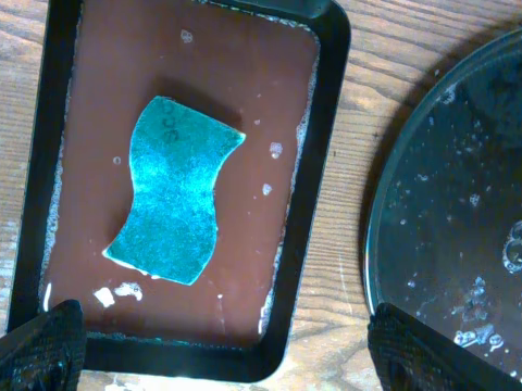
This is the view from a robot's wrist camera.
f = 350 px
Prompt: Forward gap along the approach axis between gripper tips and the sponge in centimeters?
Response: 14.6 centimetres

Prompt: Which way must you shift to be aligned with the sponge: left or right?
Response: left

